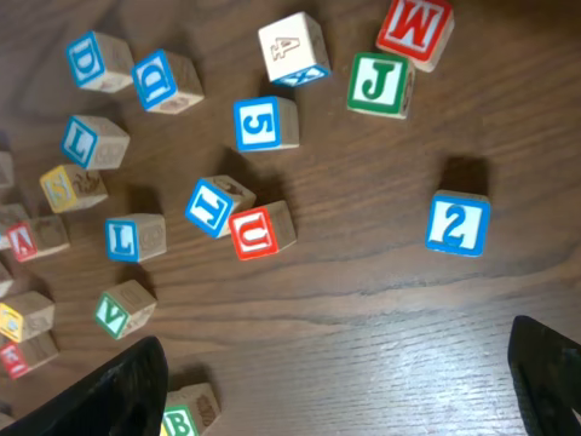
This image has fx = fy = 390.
Cutting a strip off one side of this photo to lose the green block at (x=383, y=72) but keep the cube at (x=292, y=36), which side should I cut, left or right?
Right.

Would a gripper starting at the right edge of the image have less or more risk of hitting the green block at (x=383, y=72) than one at the left edge?
More.

